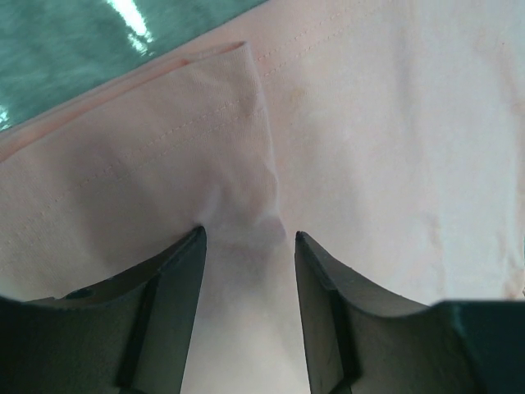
How far is the pink cloth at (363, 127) from the end of the gripper fingers in inches?

3.5

